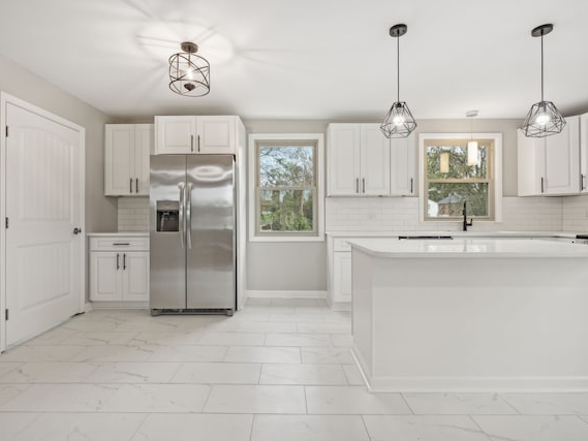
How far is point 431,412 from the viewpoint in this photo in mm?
1942

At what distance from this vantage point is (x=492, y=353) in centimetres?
217

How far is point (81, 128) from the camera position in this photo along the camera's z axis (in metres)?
3.79

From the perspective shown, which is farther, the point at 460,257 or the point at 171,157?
the point at 171,157

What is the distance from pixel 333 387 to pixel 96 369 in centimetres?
167

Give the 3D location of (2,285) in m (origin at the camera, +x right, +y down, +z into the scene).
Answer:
(-2.34, 0.52, 2.72)

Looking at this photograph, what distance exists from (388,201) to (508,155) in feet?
5.57

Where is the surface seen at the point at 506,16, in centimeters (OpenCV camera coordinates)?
(141, -136, 236)

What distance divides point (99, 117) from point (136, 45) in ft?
6.38

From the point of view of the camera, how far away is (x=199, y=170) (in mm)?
3807

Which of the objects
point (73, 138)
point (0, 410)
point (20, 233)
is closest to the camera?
point (0, 410)

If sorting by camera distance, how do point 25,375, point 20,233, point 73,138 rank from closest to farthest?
point 25,375
point 20,233
point 73,138

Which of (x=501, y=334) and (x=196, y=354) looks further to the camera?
(x=196, y=354)

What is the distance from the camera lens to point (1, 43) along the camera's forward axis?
2583mm

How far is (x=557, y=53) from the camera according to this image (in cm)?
288

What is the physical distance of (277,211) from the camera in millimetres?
4761

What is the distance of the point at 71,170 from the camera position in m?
3.64

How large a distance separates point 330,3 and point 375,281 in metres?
1.76

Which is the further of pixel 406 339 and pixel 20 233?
pixel 20 233

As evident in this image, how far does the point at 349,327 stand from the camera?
343 centimetres

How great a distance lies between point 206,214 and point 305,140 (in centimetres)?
175

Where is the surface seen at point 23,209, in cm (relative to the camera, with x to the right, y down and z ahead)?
(-235, -10, 295)

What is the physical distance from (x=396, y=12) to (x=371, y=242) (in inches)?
61.8
